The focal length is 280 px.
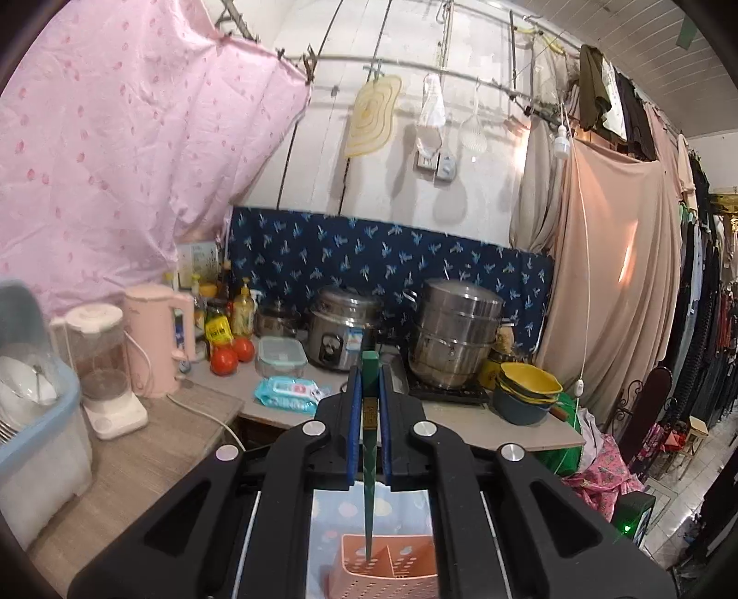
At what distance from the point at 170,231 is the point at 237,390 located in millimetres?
566

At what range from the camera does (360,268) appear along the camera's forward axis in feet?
3.73

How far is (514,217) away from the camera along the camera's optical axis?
1200mm

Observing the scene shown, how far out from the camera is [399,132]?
1131mm

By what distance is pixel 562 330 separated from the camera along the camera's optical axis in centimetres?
103.3

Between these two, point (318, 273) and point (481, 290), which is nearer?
point (481, 290)

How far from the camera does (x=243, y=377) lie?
2.464 ft

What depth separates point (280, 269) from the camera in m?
1.16

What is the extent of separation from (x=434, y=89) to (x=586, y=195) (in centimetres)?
79.7

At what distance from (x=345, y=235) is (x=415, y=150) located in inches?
20.41

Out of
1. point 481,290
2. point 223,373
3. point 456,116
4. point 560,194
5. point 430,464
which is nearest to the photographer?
point 430,464

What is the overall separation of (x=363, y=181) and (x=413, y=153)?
267mm

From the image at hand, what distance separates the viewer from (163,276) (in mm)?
760

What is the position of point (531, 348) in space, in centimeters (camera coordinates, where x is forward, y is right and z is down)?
(106.7, 69.2, 21.3)

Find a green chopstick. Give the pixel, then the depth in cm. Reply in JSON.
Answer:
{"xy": [369, 466], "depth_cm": 10.6}

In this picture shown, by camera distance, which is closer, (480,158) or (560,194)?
(560,194)

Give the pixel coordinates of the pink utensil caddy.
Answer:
(388,572)

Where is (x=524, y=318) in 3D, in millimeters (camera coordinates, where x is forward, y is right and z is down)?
(1075, 655, 83)

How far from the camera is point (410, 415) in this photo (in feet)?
0.28
